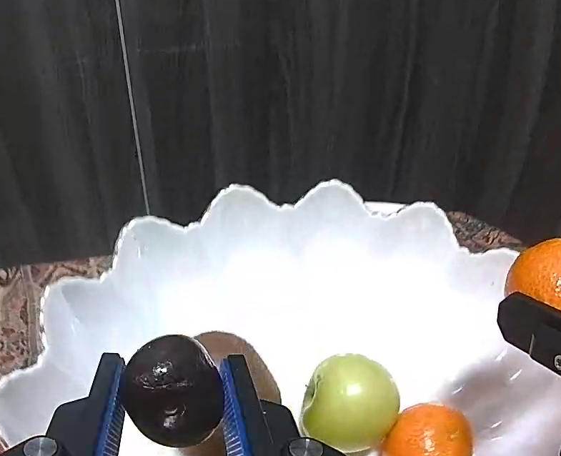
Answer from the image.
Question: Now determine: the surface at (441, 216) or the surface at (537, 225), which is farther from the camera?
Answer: the surface at (537, 225)

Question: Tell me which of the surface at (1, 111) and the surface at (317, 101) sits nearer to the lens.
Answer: the surface at (1, 111)

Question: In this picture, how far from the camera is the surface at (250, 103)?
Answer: roughly 0.620 m

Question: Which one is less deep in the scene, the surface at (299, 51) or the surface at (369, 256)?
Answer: the surface at (369, 256)

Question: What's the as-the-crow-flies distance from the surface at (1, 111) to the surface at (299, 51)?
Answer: roughly 0.424 m

